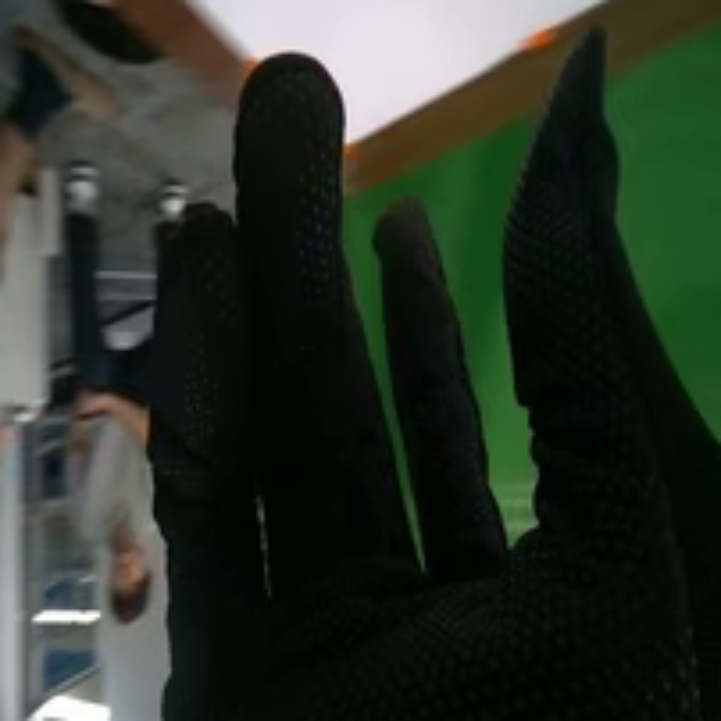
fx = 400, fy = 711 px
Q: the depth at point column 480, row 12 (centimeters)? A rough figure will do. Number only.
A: 25
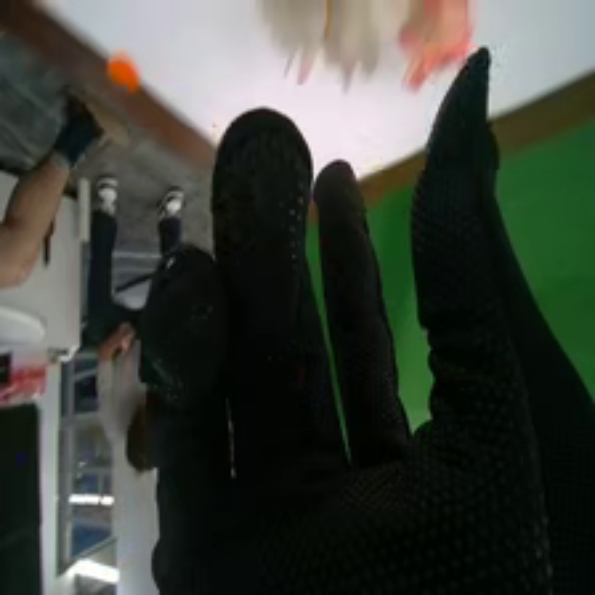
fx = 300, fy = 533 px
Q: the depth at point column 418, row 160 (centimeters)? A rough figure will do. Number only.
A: 30
